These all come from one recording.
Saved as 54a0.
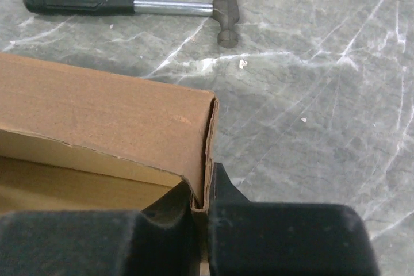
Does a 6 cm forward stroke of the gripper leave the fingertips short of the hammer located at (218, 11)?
Yes.
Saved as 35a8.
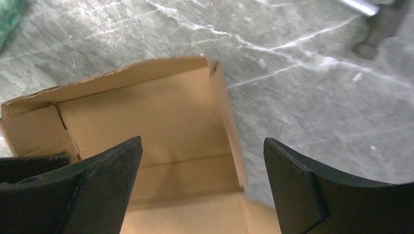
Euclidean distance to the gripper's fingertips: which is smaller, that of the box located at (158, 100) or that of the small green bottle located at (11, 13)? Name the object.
The box.
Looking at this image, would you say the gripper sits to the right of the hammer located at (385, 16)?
No.
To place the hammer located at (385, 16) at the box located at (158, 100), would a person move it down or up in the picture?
Down.
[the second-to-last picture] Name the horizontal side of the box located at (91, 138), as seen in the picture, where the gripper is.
Right.
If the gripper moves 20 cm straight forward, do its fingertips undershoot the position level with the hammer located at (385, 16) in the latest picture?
No.
